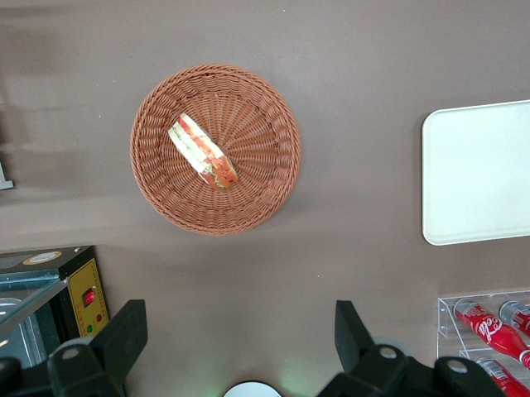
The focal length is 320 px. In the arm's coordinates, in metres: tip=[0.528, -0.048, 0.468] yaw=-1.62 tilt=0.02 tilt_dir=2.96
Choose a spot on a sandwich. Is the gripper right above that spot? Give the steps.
Sandwich: pixel (204, 150)
Going straight down, the gripper lands at: (260, 186)
Offset right in the picture ≈ -0.083 m
Offset up in the picture ≈ 0.070 m
Picture right, in the arm's axes = (cos(yaw), sin(yaw)) = (cos(-1.62), sin(-1.62)) = (-0.049, -0.999)
Picture up, in the arm's axes = (-sin(yaw), cos(yaw)) = (0.999, -0.049)
Move = offset right · picture right + offset up · picture up = -0.083 · (-0.049, -0.999) + 0.070 · (0.999, -0.049) = (0.074, 0.079) m
Goal = tip + move = (0.528, -0.048) + (0.074, 0.079) = (0.602, 0.031) m
Length of the move = √(0.074² + 0.079²) = 0.108 m
Lined up (within 0.02 m)? 0.108 ≥ 0.02, so no
